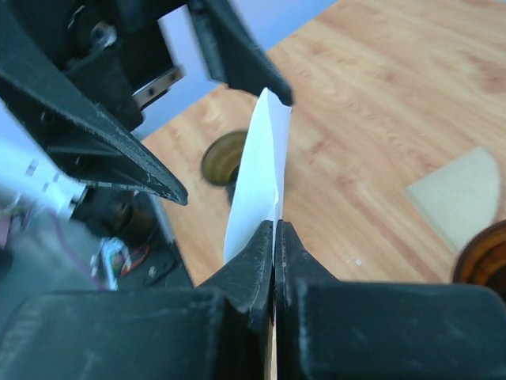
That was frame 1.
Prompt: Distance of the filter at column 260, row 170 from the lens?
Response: Along the camera's viewing axis, the filter at column 260, row 170 is 13.2 cm out.

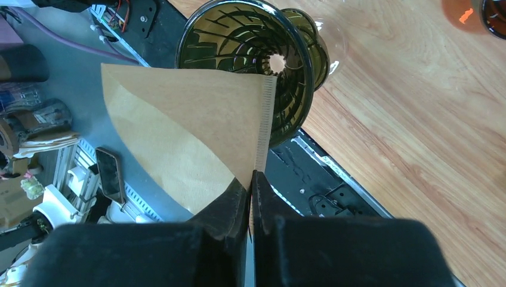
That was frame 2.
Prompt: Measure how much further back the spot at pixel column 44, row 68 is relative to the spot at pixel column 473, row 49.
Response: The additional distance from the camera to the spot at pixel column 44, row 68, beyond the spot at pixel column 473, row 49, is 35.5 cm.

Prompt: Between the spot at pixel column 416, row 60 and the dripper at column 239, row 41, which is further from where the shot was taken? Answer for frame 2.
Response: Comparing how far the dripper at column 239, row 41 and the spot at pixel column 416, row 60 are from the camera, the farther is the spot at pixel column 416, row 60.

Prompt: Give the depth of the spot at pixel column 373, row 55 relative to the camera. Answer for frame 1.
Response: The range from the camera to the spot at pixel column 373, row 55 is 61.8 cm.

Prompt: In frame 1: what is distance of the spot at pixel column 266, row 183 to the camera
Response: Measured from the camera, the spot at pixel column 266, row 183 is 13.0 cm away.

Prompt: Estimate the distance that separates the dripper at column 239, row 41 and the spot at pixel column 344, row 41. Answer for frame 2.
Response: The real-world distance between the dripper at column 239, row 41 and the spot at pixel column 344, row 41 is approximately 18.7 cm.

